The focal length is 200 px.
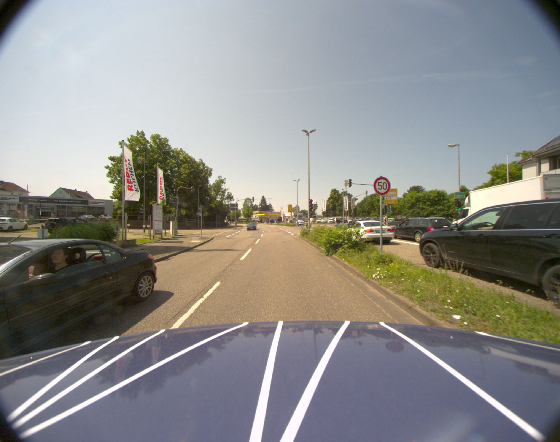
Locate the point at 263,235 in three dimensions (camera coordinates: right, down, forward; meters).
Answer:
(-2.02, 1.41, 22.15)

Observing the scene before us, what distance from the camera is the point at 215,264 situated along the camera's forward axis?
789 cm

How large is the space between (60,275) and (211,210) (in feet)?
171

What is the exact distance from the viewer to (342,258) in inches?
292

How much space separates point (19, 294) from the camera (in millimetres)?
2146

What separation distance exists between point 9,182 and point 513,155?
461 ft

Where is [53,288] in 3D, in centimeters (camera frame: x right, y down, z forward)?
(-326, 93, 281)

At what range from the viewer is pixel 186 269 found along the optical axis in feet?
23.4

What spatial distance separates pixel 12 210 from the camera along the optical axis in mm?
50063

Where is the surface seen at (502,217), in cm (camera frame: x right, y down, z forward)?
(435, -11, 386)

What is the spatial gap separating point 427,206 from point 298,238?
48.2 m

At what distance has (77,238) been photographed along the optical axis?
29.0ft

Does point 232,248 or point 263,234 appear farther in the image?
point 263,234

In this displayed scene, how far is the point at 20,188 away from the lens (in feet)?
233

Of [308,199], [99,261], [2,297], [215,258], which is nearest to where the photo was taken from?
[2,297]

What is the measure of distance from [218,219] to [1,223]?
114 ft

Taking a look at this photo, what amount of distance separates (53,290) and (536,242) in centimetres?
703

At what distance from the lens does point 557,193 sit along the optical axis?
8639 mm

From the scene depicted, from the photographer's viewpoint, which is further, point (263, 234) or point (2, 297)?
point (263, 234)

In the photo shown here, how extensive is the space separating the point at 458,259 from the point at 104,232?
56.0ft

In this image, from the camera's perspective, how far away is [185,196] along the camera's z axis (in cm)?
4484

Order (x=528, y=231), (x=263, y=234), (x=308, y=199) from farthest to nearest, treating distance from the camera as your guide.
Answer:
(x=263, y=234) > (x=308, y=199) > (x=528, y=231)
